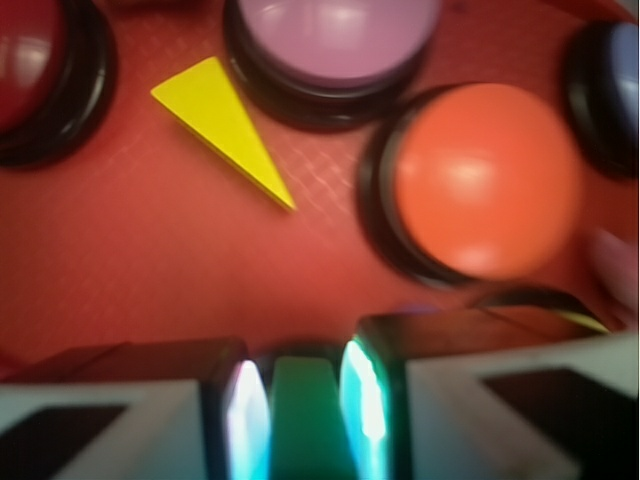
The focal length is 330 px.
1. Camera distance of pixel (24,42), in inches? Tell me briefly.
The depth of pixel (24,42) is 4.0 inches.
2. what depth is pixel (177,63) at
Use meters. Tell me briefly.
Relative to the camera, pixel (177,63) sits at a depth of 0.135 meters.
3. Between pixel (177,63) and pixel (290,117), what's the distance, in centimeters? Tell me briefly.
A straight line from pixel (177,63) to pixel (290,117) would be 5.5 centimeters long.
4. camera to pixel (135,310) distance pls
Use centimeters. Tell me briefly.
The distance from the camera to pixel (135,310) is 14.3 centimeters.
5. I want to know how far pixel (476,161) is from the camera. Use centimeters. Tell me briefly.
The distance from the camera to pixel (476,161) is 11.3 centimeters.
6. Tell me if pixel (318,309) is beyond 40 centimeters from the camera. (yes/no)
no
